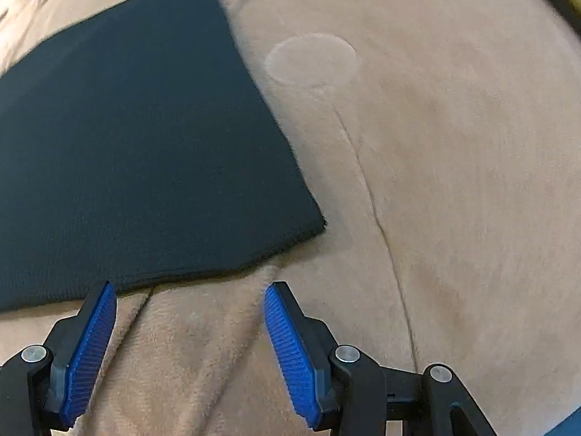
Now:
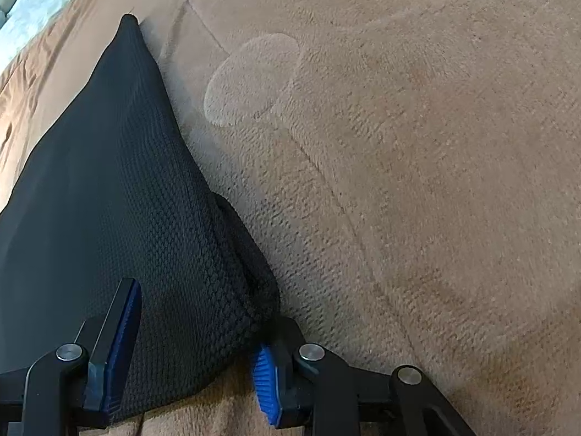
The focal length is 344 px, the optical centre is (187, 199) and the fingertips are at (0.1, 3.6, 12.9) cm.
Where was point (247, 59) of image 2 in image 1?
[311, 45]
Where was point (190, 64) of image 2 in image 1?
[256, 25]
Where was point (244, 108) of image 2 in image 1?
[301, 78]
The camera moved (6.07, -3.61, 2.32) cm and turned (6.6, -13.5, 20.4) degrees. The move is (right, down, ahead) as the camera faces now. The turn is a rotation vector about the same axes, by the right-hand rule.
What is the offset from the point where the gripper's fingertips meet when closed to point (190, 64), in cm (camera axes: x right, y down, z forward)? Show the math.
Same point in image 1: (256, 25)
Lens distortion: large, but it has little effect on this depth
With the camera's turn undone = (256, 25) rotated by (-6.6, 13.5, -20.4) degrees = (277, 37)
Shift in x = 277 - 190 = 87 px
Pixels from centre = 277 - 187 = 90 px
Depth = (focal length × move right - pixels from centre × move ahead) / shift = (344 × 6.07 - 90 × 2.32) / 87 = (2088.08 - 208.8) / 87 = 1879.28 / 87 = 21.6 cm
Right of the camera ≈ 0.1 cm
Down from the camera ≈ -9.0 cm
Offset = (right, down, depth) - fingertips = (0.1, -9.0, 21.6) - (0.1, 3.6, 12.9) = (0.0, -12.6, 8.7) cm
Would the fingertips close on that exact spot? no
